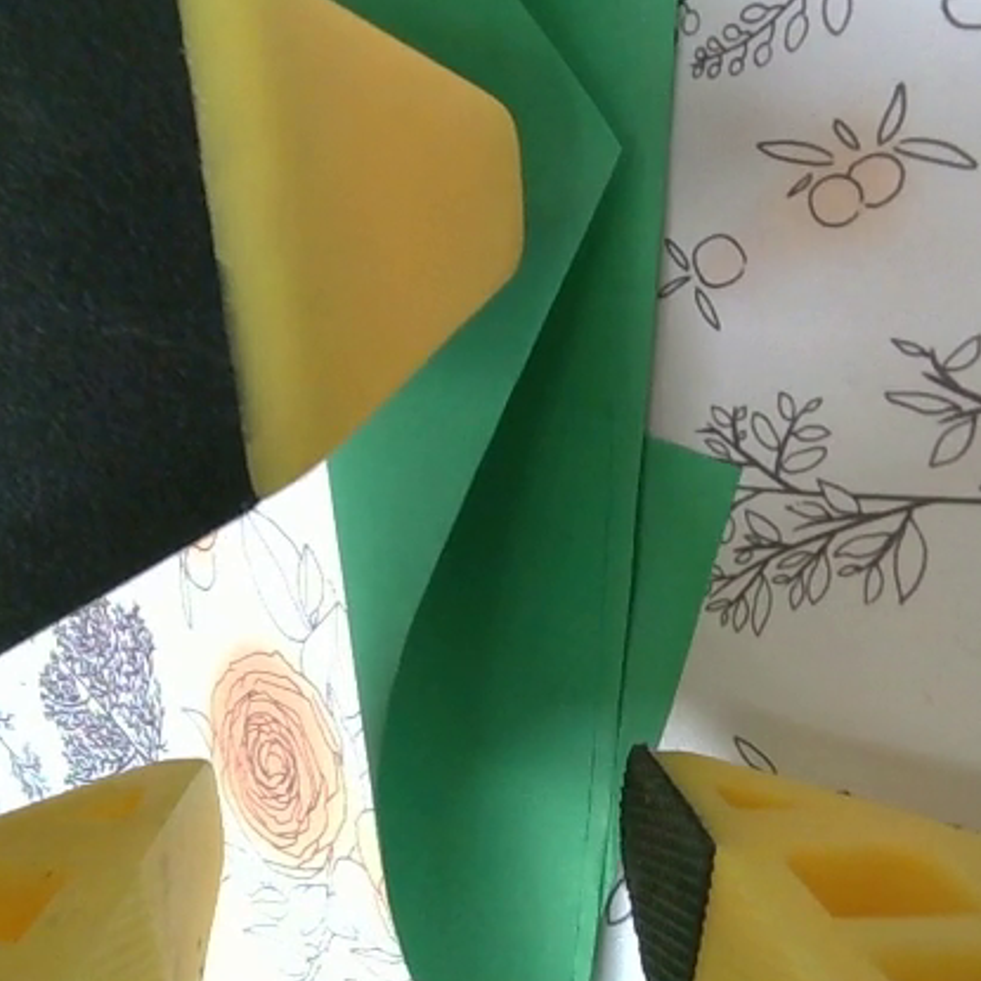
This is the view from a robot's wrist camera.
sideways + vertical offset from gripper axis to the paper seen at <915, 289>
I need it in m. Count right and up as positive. (0.045, 0.049)
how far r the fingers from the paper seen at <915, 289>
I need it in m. 0.068
